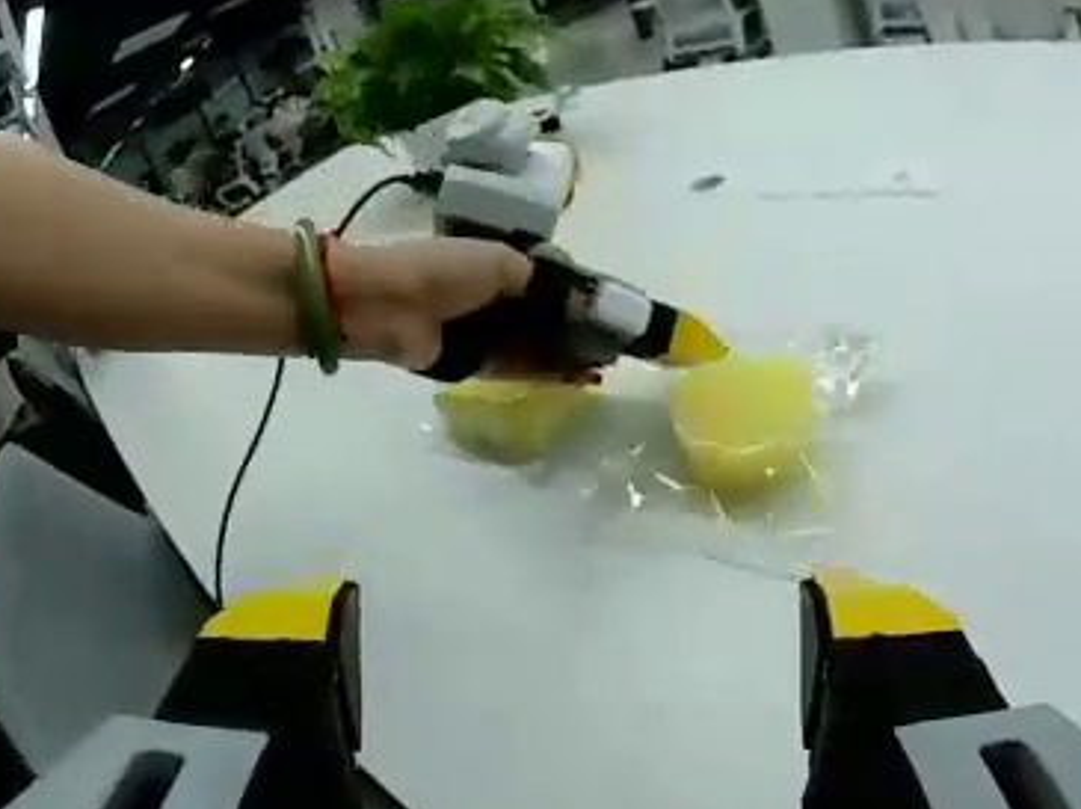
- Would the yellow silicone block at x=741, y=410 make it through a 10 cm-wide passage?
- Yes
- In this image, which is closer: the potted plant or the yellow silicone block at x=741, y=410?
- The yellow silicone block is closer to the camera.
